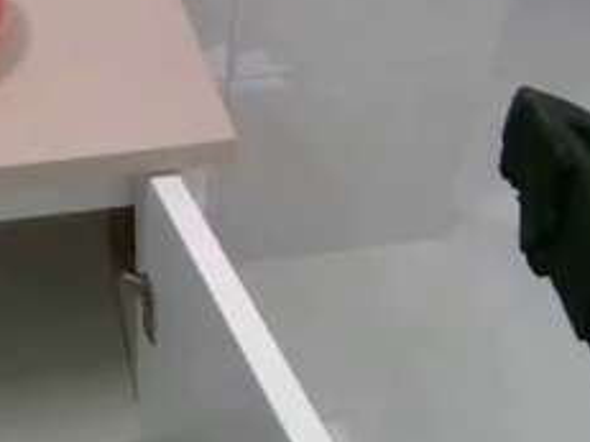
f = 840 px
Looking at pixel <506, 330> and the white cabinet door located at <256, 402>, what sits nearer the lens is the white cabinet door located at <256, 402>.
Looking at pixel <67, 16> and pixel <394, 417>, what sits nearer the lens is pixel <67, 16>.
Looking at pixel <218, 358> and pixel <394, 80>, what sits nearer the lens is pixel <218, 358>.
Looking at pixel <49, 144> and pixel <581, 88>, what sits nearer the lens is pixel <49, 144>.
A straight line from pixel <506, 330> to the white cabinet door located at <256, 402> would be 967 millimetres long.
The direct distance between pixel <581, 88> and pixel <218, 358> works out to 1453 millimetres.
